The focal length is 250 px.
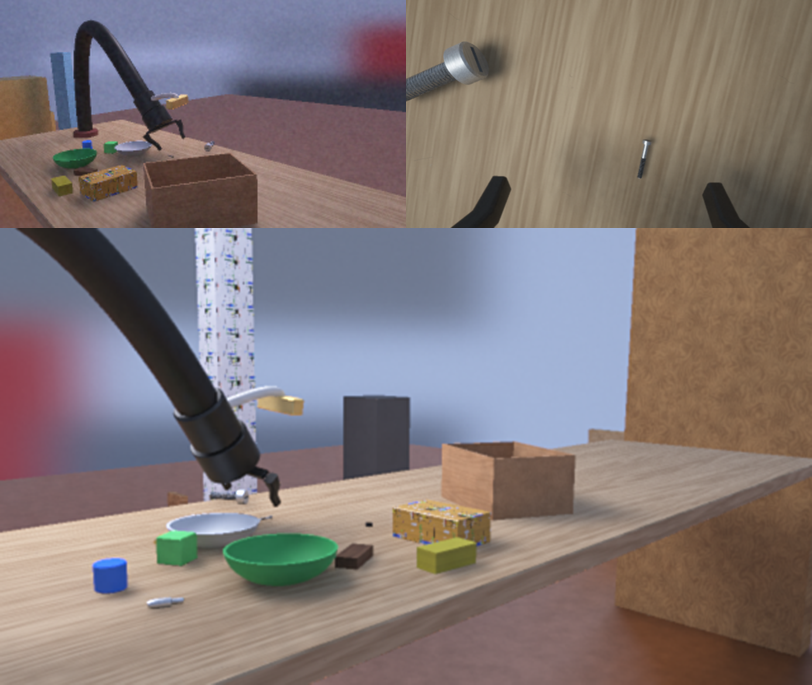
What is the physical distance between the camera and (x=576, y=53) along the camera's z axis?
148mm

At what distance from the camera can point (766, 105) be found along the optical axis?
0.450 feet

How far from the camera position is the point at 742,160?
0.141 metres

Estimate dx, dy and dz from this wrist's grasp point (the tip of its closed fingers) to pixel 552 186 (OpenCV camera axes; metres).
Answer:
(-0.034, 0.011, 0.039)

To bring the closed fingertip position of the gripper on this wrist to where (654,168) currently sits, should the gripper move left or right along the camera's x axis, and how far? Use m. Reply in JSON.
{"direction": "right", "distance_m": 0.028}

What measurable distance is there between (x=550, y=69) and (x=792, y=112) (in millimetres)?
140

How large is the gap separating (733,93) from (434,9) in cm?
18.9

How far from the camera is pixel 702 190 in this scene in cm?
14.4

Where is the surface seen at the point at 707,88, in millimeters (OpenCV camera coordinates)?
(56, -15, 141)

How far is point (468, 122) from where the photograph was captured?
159 mm

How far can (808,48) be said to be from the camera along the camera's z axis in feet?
0.437

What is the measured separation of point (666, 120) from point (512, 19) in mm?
111

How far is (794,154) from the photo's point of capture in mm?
137

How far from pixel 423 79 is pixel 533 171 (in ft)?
0.273

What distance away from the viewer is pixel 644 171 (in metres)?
0.148

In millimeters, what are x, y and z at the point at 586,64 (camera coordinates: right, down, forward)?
(-13, -29, 148)

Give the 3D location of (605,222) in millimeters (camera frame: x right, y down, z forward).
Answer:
(-2, 67, 152)

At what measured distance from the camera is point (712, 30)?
138mm

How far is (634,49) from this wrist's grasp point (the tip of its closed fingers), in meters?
0.078

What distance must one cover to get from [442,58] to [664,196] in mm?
164

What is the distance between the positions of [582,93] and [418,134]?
11.4cm

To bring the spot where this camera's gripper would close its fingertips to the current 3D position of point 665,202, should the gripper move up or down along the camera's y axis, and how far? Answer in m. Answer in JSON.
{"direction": "down", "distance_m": 0.019}
